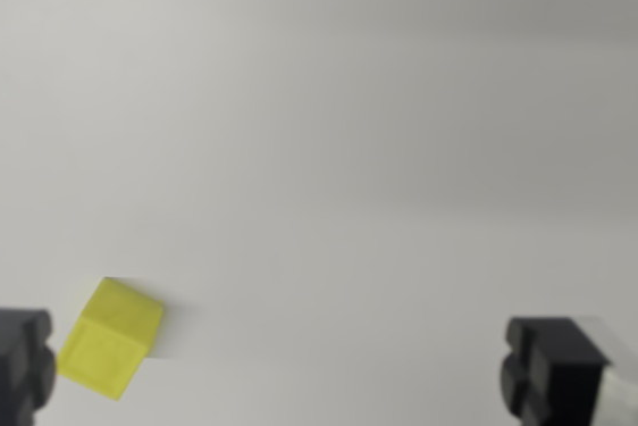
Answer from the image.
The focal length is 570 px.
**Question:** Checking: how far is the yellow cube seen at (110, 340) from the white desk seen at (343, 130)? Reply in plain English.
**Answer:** The yellow cube and the white desk are 225 millimeters apart.

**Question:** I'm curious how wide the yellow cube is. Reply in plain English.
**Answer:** To grasp the yellow cube, the gripper must open about 57 millimeters.

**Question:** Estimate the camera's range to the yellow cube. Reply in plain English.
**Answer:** As far as I can tell, the yellow cube is 415 millimeters from the camera.

